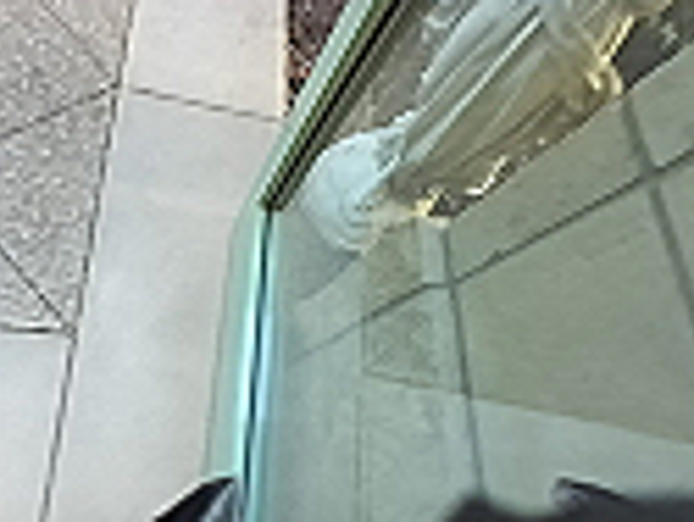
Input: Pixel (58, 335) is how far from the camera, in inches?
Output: I'd say 44.4 in.
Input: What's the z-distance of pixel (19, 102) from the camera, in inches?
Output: Estimated at 40.1 in.
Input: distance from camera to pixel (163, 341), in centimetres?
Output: The depth is 116.9 cm.
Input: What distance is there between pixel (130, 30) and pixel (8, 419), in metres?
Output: The distance is about 0.897 m.
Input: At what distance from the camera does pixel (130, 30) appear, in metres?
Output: Maybe 1.129 m.
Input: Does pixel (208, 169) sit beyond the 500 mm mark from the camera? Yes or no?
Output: yes
